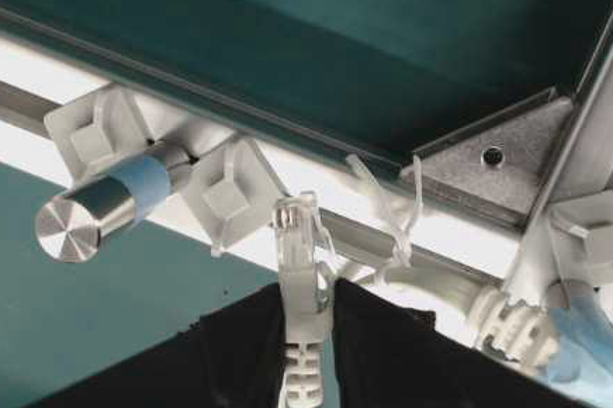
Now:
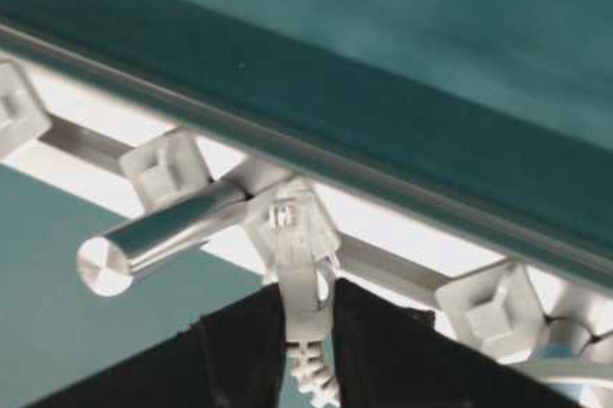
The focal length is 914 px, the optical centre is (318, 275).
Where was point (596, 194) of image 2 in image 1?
[215, 37]
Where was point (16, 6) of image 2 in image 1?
out of view
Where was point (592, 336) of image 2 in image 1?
[192, 159]
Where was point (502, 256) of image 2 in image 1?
[107, 82]
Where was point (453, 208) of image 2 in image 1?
[70, 44]
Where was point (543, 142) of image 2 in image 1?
out of view
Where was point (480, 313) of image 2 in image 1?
[83, 135]
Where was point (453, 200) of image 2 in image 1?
[76, 40]
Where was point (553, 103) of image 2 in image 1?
out of view
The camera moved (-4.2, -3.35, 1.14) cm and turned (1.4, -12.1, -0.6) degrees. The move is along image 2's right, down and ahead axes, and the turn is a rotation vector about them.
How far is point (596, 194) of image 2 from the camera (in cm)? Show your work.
In image 1: (215, 37)
Lens distortion: small
Corrected for the turn = (215, 37) rotated by (-1.4, 12.1, 0.6) degrees = (411, 61)
Disparity in x = 411 - 596 = -185 px
Pixels from centre = 411 - 318 = 93 px
Depth = (focal length * move right - pixels from centre * move ahead) / disparity = (914 * (-4.2) - 93 * 1.14) / (-185) = (-3838.8 - 106.02) / (-185) = -3944.82 / (-185) = 21.3 cm
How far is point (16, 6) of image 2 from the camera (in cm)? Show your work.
In image 1: out of view, so can't triangulate
Estimated depth ≈ 26.0 cm
